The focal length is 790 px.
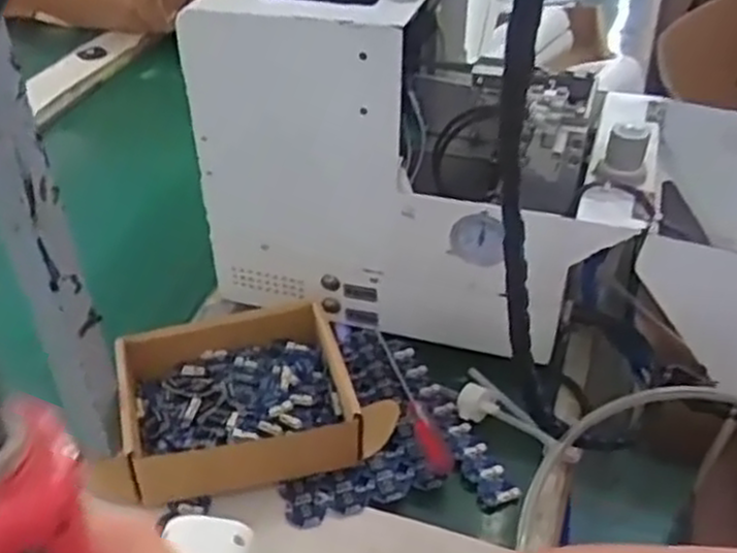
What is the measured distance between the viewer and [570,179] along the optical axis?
0.625m

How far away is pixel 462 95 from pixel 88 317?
355 mm

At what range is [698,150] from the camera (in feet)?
2.418

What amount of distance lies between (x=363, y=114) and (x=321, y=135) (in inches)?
1.58

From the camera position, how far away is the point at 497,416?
2.023 feet

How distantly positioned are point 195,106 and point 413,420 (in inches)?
11.47

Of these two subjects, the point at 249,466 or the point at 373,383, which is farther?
the point at 373,383

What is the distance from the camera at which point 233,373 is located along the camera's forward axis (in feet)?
1.994

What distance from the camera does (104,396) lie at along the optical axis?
0.550 meters

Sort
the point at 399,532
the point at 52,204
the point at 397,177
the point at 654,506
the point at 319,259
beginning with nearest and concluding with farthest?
the point at 52,204 → the point at 399,532 → the point at 397,177 → the point at 319,259 → the point at 654,506

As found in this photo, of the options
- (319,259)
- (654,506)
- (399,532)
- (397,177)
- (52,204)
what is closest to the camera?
(52,204)

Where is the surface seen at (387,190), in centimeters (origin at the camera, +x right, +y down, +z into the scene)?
(1.3, -6.4, 60.8)

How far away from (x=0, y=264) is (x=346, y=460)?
0.268 meters

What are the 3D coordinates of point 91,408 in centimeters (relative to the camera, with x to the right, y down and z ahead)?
(-19.7, 9.3, 54.7)

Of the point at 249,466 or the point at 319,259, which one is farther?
the point at 319,259

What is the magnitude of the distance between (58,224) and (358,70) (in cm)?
22.5

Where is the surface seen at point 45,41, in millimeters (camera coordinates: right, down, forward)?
(-574, -416, 1408)

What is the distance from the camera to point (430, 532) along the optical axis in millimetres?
528

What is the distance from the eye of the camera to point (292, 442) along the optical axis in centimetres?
54.4

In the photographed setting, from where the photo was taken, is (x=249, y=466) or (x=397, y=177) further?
(x=397, y=177)

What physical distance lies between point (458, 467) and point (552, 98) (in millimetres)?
286

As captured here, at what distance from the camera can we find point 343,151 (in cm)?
60.1

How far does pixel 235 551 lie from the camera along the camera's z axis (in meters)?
0.464
